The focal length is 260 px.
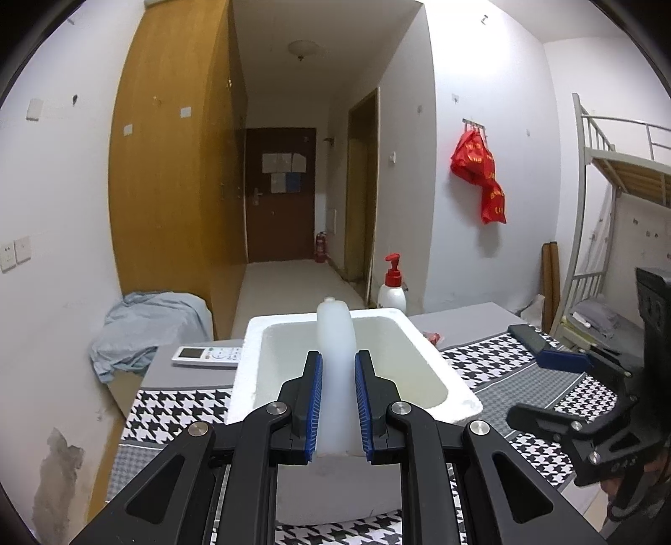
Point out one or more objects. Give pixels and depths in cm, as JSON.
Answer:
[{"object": "white foam box", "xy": [457, 398], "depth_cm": 16.0}, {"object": "remote", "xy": [208, 356], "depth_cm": 42.7}, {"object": "translucent white soft bottle", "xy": [336, 336], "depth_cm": 14.0}]

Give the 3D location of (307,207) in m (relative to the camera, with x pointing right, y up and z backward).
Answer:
(-0.460, 1.270, -3.744)

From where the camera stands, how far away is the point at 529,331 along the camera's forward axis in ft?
1.714

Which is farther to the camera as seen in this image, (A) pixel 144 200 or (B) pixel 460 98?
(B) pixel 460 98

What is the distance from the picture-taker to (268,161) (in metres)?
3.336

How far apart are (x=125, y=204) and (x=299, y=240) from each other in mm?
2976

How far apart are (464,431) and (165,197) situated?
1.461m

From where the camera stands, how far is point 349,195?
2.750 m

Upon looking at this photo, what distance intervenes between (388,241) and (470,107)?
1.208 metres

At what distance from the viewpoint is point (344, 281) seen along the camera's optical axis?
309.3 centimetres

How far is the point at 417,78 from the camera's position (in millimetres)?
1197

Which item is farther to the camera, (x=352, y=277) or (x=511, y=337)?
(x=352, y=277)

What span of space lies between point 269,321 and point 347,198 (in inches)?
107.89

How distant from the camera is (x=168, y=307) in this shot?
43.22 inches

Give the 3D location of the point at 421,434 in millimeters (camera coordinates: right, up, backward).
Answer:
(23, -40, -61)

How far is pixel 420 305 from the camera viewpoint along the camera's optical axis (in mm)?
1618

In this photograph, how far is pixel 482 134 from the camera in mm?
1253

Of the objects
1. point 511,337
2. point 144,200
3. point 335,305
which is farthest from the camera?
point 144,200
